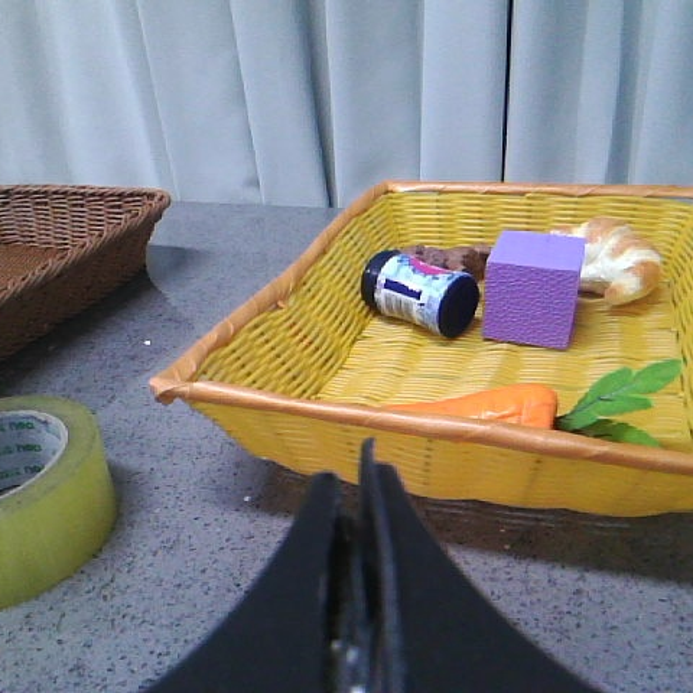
Of the carrot at [524, 403] and the croissant at [621, 270], the shallower in depth is the carrot.
The purple block at [534, 267] is approximately 5.9 centimetres in width.
Relative to the camera, the purple block at [534, 267] sits at a depth of 46.4 centimetres.
